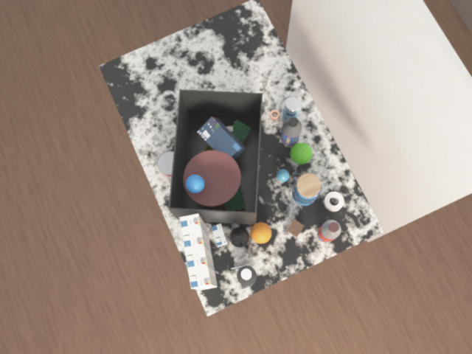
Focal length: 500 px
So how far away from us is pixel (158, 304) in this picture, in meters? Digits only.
2.51
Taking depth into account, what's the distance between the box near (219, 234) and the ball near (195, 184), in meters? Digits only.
0.23
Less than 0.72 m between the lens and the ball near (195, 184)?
No.
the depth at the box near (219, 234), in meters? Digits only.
1.64
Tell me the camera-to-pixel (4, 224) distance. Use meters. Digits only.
2.63
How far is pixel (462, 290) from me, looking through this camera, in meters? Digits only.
2.48
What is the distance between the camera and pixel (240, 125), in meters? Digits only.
1.67
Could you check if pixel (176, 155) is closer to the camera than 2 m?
Yes.
